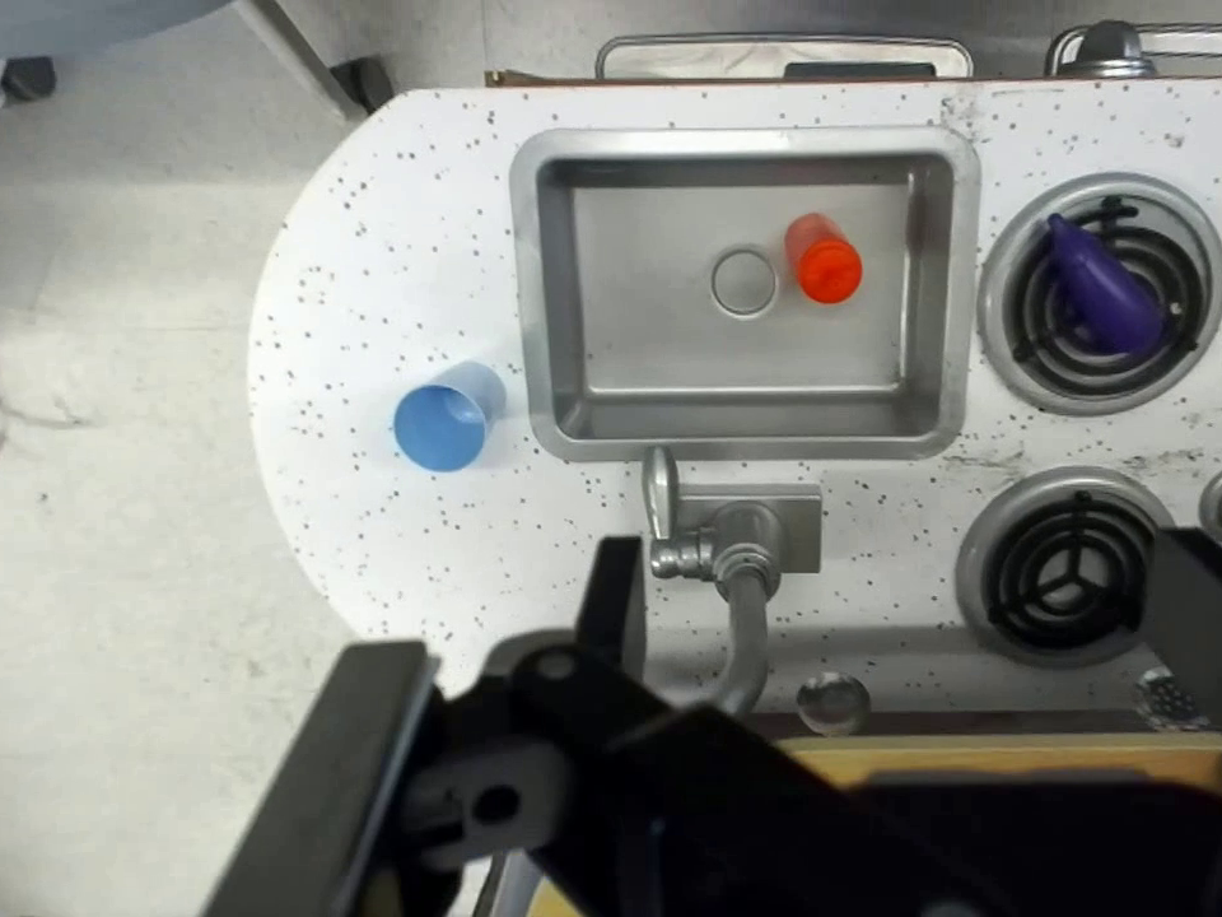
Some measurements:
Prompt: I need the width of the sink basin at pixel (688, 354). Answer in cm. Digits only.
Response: 24.7

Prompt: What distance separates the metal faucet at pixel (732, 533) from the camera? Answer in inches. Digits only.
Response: 19.9

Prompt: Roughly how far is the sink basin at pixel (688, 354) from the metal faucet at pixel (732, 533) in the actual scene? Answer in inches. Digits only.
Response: 5.4

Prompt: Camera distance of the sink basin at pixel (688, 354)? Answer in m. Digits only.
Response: 0.588

